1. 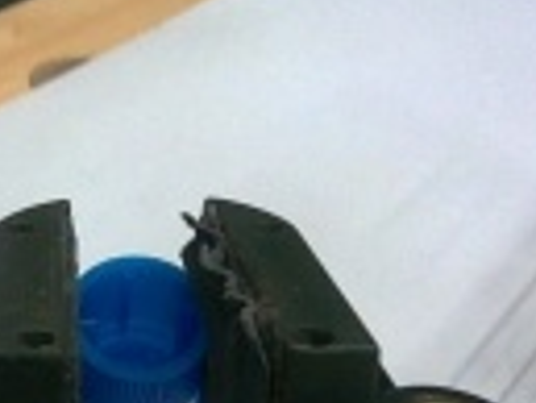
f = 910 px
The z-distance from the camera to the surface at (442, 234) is 389 mm.
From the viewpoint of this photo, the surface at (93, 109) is 421 mm away.
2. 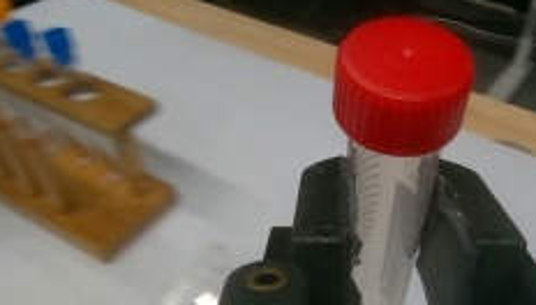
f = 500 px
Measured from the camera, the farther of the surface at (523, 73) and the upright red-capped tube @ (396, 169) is the surface at (523, 73).
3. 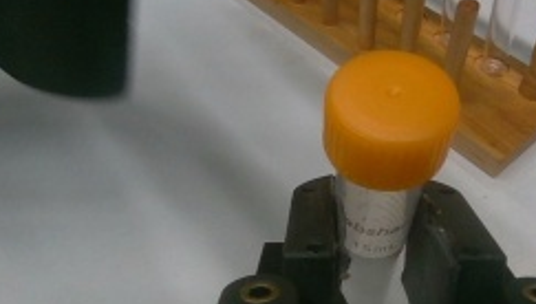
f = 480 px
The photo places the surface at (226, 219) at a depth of 229 mm.
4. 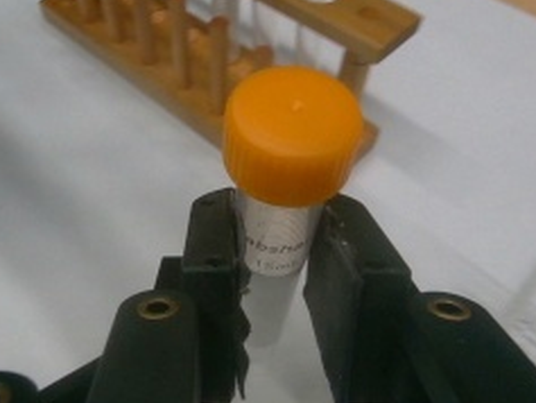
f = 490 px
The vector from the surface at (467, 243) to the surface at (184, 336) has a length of 225 mm.
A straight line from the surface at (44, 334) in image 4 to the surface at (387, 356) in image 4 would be 176 mm long.
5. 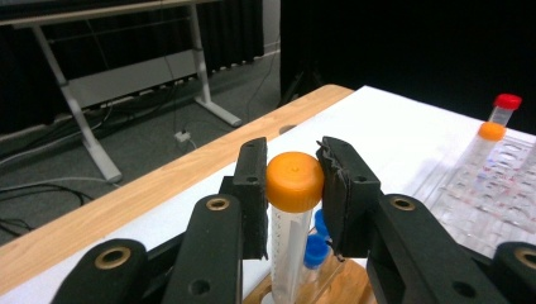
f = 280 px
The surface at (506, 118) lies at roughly 319 mm from the camera.
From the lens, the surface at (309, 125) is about 513 mm away.
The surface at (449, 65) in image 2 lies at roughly 59 mm from the camera.
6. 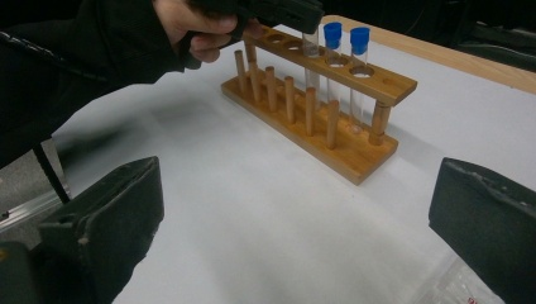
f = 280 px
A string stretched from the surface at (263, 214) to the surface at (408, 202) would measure 133 mm.
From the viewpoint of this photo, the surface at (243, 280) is 214 mm away.
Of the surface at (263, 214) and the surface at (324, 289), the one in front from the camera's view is the surface at (324, 289).
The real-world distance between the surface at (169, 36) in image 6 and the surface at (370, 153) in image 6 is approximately 231 mm.
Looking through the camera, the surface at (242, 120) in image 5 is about 1746 mm away.
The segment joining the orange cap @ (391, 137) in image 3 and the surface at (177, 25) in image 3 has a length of 298 mm.
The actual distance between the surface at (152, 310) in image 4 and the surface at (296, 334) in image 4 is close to 159 mm.
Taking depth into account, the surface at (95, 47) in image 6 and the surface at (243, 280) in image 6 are 248 mm apart.
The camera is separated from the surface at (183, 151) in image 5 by 1497 mm.
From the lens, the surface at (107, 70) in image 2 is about 512 mm away.
